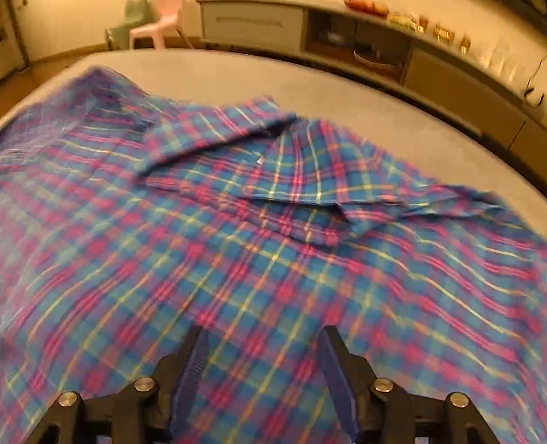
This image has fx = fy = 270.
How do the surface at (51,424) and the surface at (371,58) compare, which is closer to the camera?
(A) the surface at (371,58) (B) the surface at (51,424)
B

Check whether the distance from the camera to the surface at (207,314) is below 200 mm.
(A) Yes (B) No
A

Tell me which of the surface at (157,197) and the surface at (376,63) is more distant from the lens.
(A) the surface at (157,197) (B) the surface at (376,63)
B

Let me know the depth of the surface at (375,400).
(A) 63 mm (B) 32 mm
A

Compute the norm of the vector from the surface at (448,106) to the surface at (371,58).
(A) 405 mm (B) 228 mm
A

